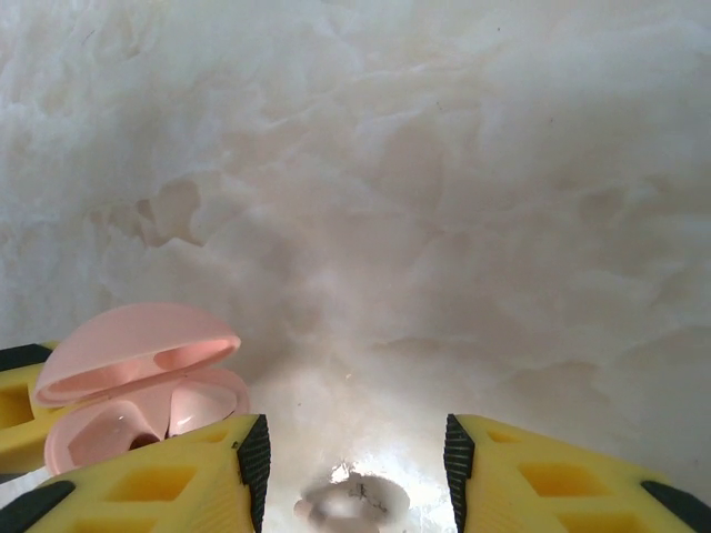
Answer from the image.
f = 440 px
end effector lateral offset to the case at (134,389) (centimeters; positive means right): -5.7
